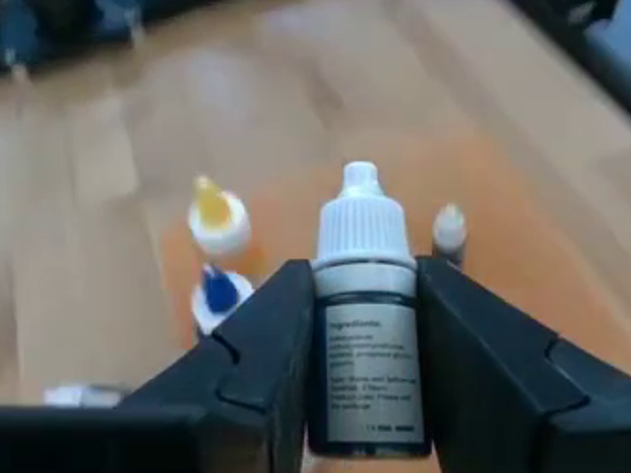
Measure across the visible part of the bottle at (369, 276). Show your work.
Real size ~ 5.0 cm
Edges: (369, 164), (369, 455)
Size in the image = 455 - 164 = 291 px
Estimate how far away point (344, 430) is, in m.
0.090
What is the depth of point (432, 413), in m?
0.089
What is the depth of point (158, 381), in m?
0.064
